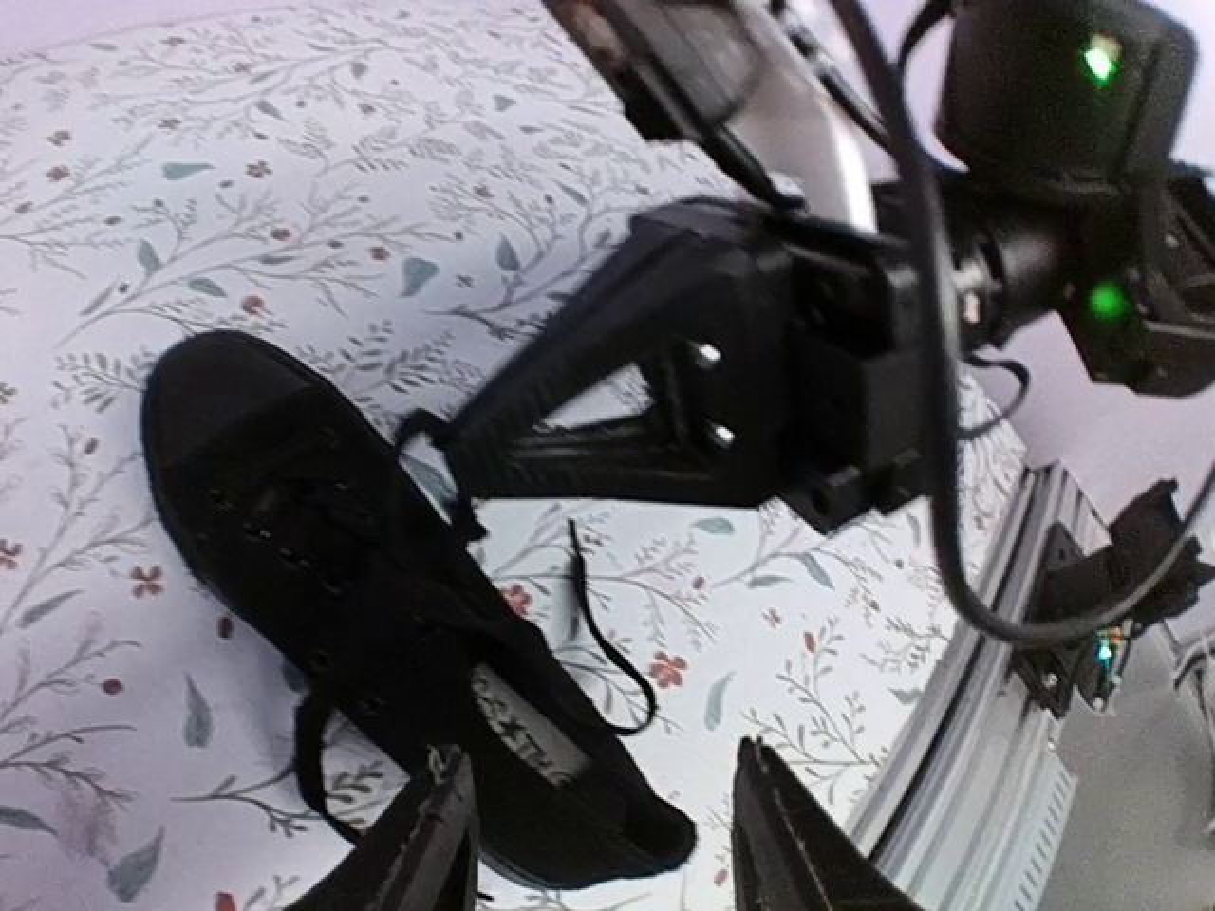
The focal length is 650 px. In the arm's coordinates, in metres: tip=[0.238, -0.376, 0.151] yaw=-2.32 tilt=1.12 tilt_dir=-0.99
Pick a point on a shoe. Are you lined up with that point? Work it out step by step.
Shoe: at (289, 503)
Going straight down, the gripper lands at: (429, 806)
Gap right in the picture ~ -0.065 m
Gap up in the picture ~ 0.084 m
Picture right, in the arm's axes = (cos(yaw), sin(yaw)) = (cos(-2.32), sin(-2.32)) = (-0.681, -0.732)
Picture up, in the arm's axes = (-sin(yaw), cos(yaw)) = (0.732, -0.681)
Move = gap right * picture right + gap up * picture up = -0.065 * (-0.681, -0.732) + 0.084 * (0.732, -0.681) = (0.106, -0.010) m
Goal = tip + move = (0.238, -0.376) + (0.106, -0.010) = (0.344, -0.386) m
Length of the move = sqrt(0.106**2 + (-0.010)**2) = 0.106 m
Lined up (within 0.02 m)? 0.106 >= 0.02, so no
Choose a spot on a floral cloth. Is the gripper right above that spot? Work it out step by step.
Floral cloth: at (373, 188)
Going straight down, the gripper lands at: (429, 806)
Gap right in the picture ~ -0.084 m
Gap up in the picture ~ 0.316 m
Picture right, in the arm's axes = (cos(yaw), sin(yaw)) = (cos(-2.32), sin(-2.32)) = (-0.681, -0.732)
Picture up, in the arm's axes = (-sin(yaw), cos(yaw)) = (0.732, -0.681)
Move = gap right * picture right + gap up * picture up = -0.084 * (-0.681, -0.732) + 0.316 * (0.732, -0.681) = (0.289, -0.154) m
Goal = tip + move = (0.238, -0.376) + (0.289, -0.154) = (0.527, -0.530) m
Length of the move = sqrt(0.289**2 + (-0.154)**2) = 0.327 m
Lined up (within 0.02 m)? 0.327 >= 0.02, so no
